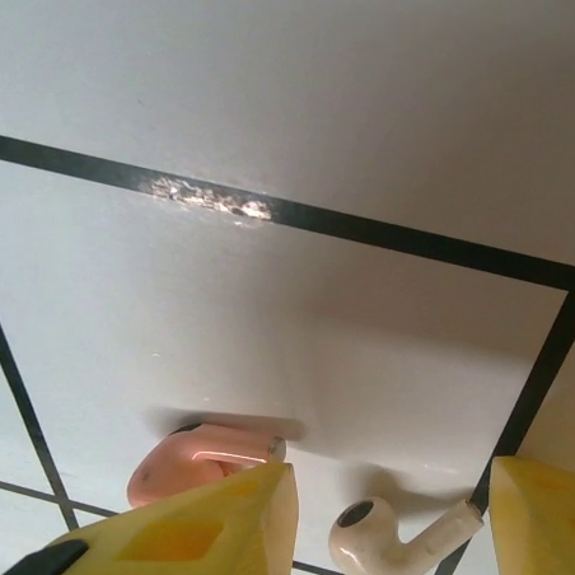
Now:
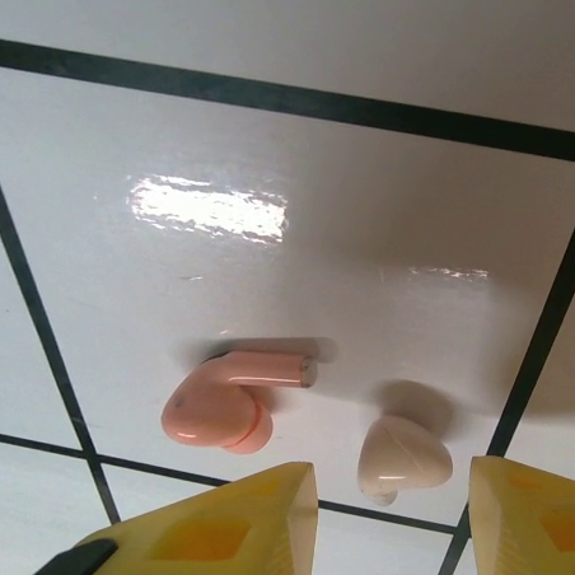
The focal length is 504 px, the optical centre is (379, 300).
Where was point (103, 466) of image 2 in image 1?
[75, 511]
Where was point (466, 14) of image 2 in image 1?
[439, 146]
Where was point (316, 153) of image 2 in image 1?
[288, 256]
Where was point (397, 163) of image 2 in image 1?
[369, 272]
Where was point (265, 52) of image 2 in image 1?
[238, 163]
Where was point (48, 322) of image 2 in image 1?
[22, 380]
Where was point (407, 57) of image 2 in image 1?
[380, 179]
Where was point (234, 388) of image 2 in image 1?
[202, 463]
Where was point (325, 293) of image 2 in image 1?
[295, 379]
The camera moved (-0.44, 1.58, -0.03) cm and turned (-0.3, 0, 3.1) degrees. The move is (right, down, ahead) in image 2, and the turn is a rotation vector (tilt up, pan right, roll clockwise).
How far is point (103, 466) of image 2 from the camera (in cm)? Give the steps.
Match in image 1: (75, 511)
Lens distortion: small
Corrected for the turn = (75, 511) rotated by (0.3, 0, -3.1) degrees = (87, 524)
Shift in y = 524 - 466 = 58 px
Pixels from centre = 524 - 300 = 224 px
Depth = (focal length · move down - pixels from centre · move ahead) / shift = (504 · 1.58 - 224 · (-0.03)) / 58 = (796.32 - (-6.72)) / 58 = 803.04 / 58 = 13.8 cm
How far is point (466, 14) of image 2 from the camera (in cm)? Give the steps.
Match in image 1: (439, 146)
Lens distortion: small
Corrected for the turn = (439, 146) rotated by (0.3, 0, -3.1) degrees = (431, 140)
Shift in y = 140 - 14 = 126 px
Pixels from centre = 140 - 300 = -160 px
Depth = (focal length · move down - pixels from centre · move ahead) / shift = (504 · 1.58 - (-160) · (-0.03)) / 126 = (796.32 - 4.8) / 126 = 791.52 / 126 = 6.3 cm
